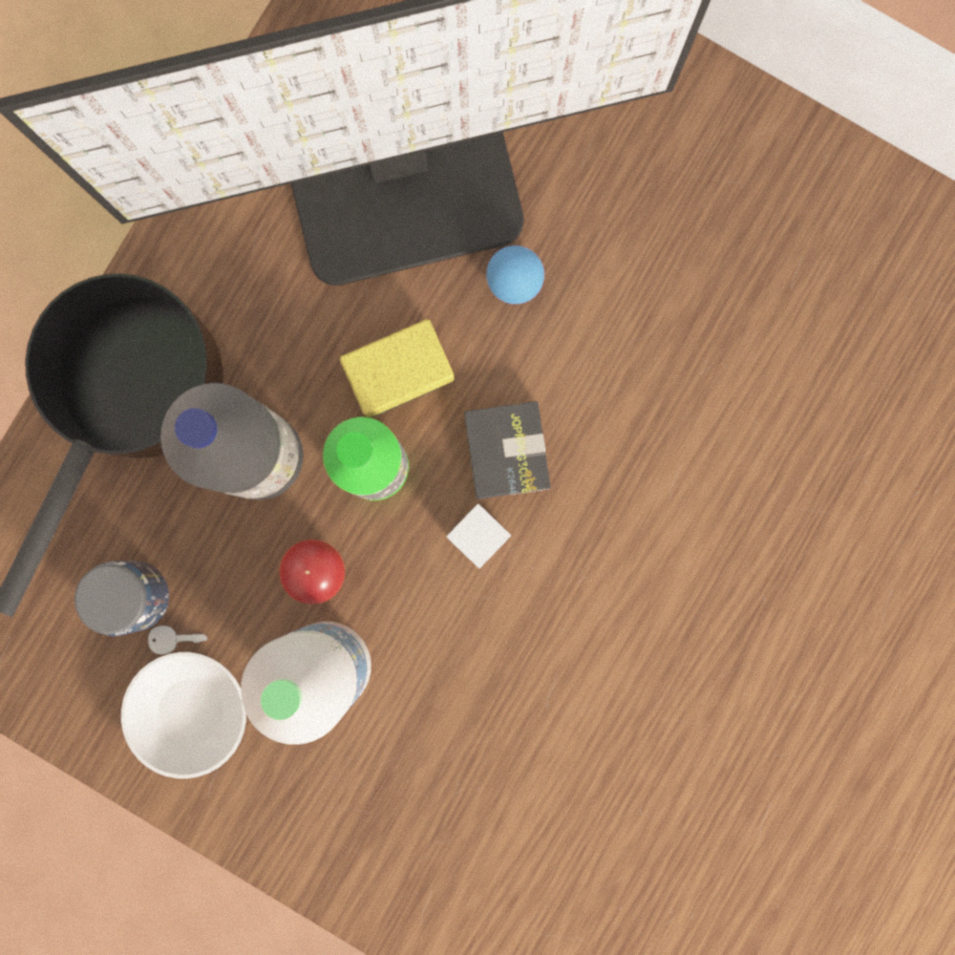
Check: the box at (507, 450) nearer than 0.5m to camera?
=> No
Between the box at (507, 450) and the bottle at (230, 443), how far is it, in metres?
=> 0.33m
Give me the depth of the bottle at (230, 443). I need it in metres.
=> 1.08m
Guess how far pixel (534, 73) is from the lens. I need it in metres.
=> 1.12m
